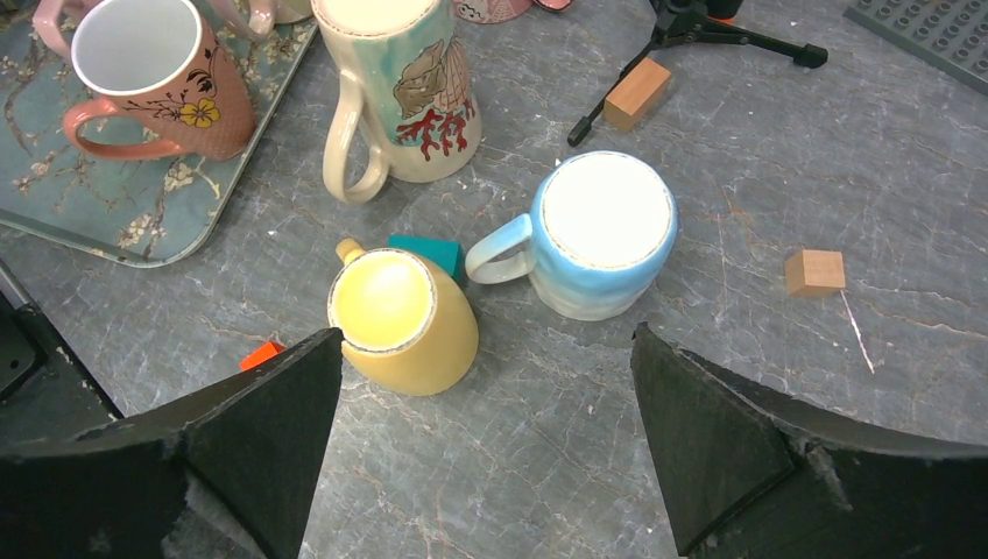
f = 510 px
Q1. Which side of the image should the tray @ <132, 212> move toward to become horizontally centred?
A1. Right

Q2. If someone dragged the tray @ <132, 212> to the yellow mug @ <402, 317>, would that drag bring the object closer to the camera or farther from it?
A2. Closer

Q3. In this gripper-camera shot, is the pink mug @ <153, 61> positioned within 500 mm of the fingertips, measured point to point? Reply YES or NO.
A3. YES

